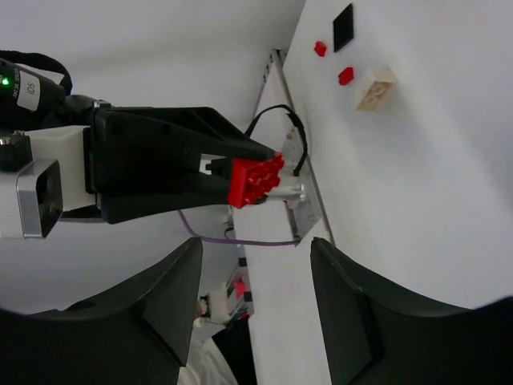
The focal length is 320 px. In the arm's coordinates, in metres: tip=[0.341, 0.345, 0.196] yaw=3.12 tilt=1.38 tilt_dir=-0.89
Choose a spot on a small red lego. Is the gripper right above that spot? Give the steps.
Small red lego: pixel (346, 76)
Going straight down, the gripper lands: right of the picture
Error right in the picture ≈ -0.239 m
Error up in the picture ≈ 0.182 m
Picture right, in the arm's axes = (cos(yaw), sin(yaw)) = (cos(3.12), sin(3.12)) = (-1.000, 0.022)
Picture up, in the arm's axes = (-sin(yaw), cos(yaw)) = (-0.022, -1.000)
Move = error right × picture right + error up × picture up = -0.239 × (-1.000, 0.022) + 0.182 × (-0.022, -1.000) = (0.235, -0.187) m
Goal = tip + move = (0.341, 0.345) + (0.235, -0.187) = (0.576, 0.158) m
Distance to move = √(0.235² + (-0.187)²) = 0.300 m
Lined up (within 0.02 m)? 0.300 ≥ 0.02, so no
